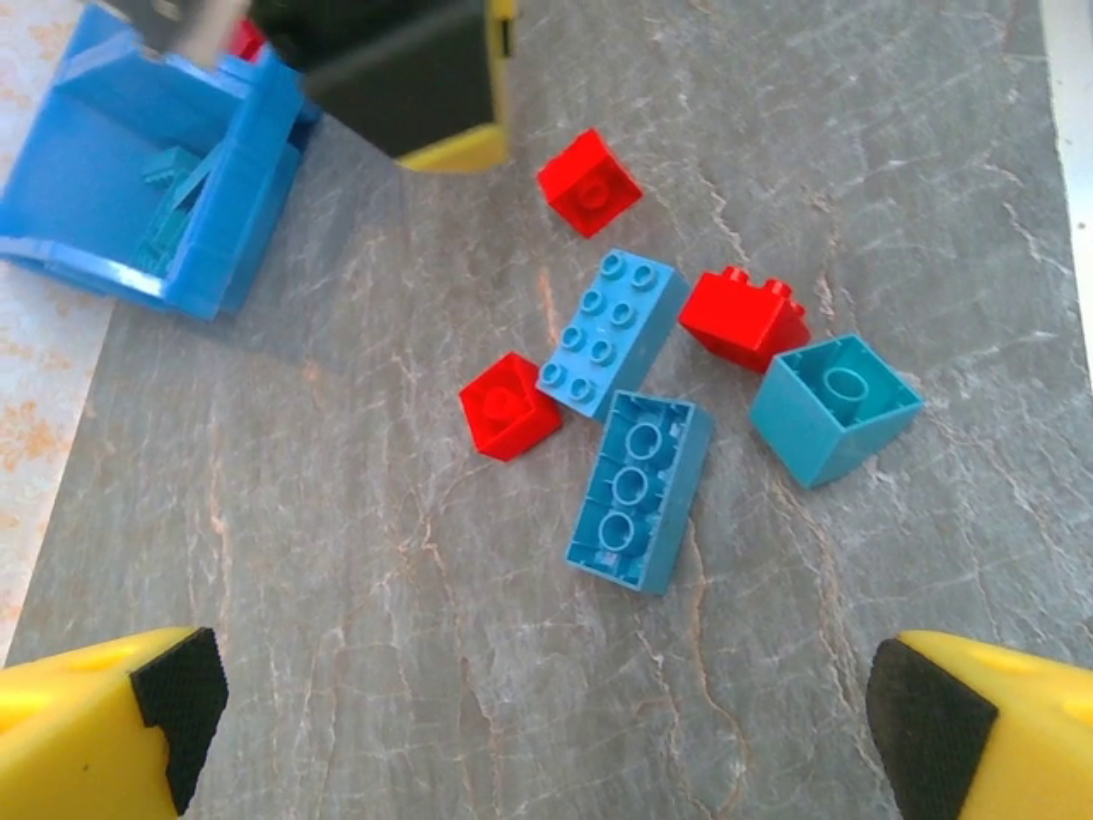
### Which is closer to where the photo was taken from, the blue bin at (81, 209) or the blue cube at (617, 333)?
The blue cube is in front.

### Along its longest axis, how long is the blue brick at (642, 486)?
around 65 mm

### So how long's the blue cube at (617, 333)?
Around 62 mm long.

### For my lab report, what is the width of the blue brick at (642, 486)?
Looks like 35 mm.

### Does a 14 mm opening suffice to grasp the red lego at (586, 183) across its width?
No.

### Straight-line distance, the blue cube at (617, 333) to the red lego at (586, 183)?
roughly 69 mm

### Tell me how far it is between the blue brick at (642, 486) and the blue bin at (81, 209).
Looks like 564 mm.

